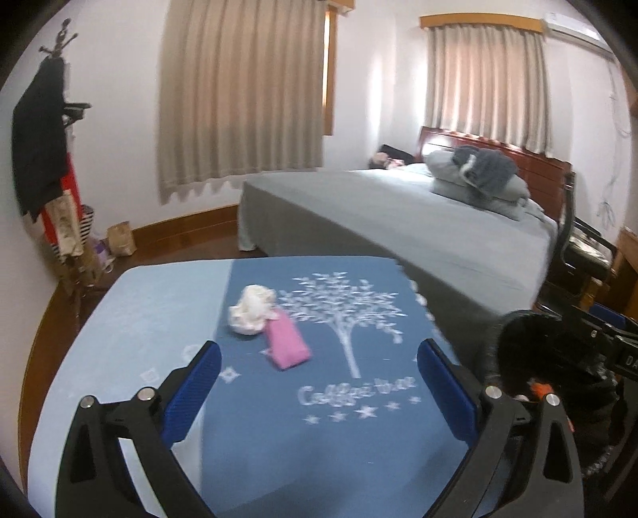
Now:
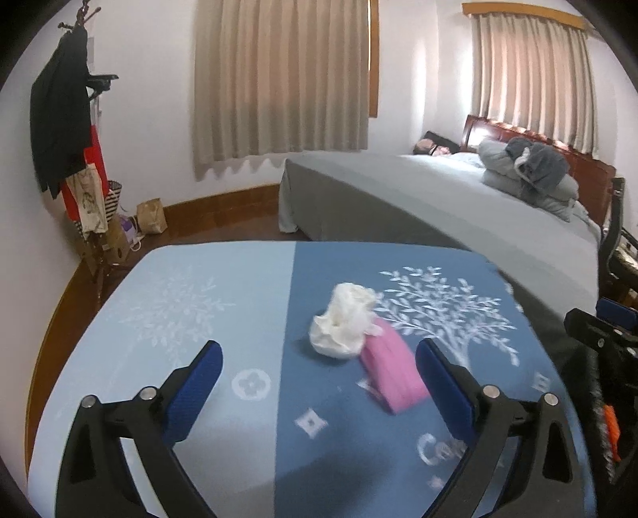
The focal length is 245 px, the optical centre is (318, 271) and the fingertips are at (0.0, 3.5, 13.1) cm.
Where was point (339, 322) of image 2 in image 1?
[246, 310]
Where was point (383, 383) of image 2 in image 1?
[275, 350]
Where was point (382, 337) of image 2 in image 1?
[277, 320]
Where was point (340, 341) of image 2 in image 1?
[246, 322]
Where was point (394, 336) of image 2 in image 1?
[286, 319]
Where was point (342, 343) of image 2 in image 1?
[248, 323]
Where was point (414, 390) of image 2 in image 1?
[294, 354]
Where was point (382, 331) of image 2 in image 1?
[277, 316]
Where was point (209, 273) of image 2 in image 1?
[170, 286]
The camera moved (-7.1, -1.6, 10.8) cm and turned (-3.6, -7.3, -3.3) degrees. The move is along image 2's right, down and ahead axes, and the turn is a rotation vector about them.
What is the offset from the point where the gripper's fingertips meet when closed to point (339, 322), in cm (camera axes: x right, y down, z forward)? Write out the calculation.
Same point in image 1: (246, 310)
Lens distortion: too large to triangulate
Depth by eye ≈ 19.1 cm
Right of the camera = (x − centre x) × depth ÷ focal length = (339 − 318) × 19.1 ÷ 245 = 1.6 cm
Down from the camera = (y − centre y) × depth ÷ focal length = (322 − 271) × 19.1 ÷ 245 = 4.0 cm
From the fingertips = (right, down, depth) − fingertips = (1.6, 4.0, 19.1) − (0.0, 3.5, 13.1) = (1.6, 0.5, 6.0) cm
Between the fingers? no
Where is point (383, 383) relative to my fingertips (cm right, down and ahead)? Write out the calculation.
Same point in image 1: (275, 350)
Lens distortion: too large to triangulate
Depth by eye ≈ 16.9 cm
Right of the camera ≈ 5.0 cm
Down from the camera ≈ 8.6 cm
From the fingertips = (right, down, depth) − fingertips = (5.0, 8.6, 16.9) − (0.0, 3.5, 13.1) = (5.0, 5.1, 3.8) cm
Between the fingers? no
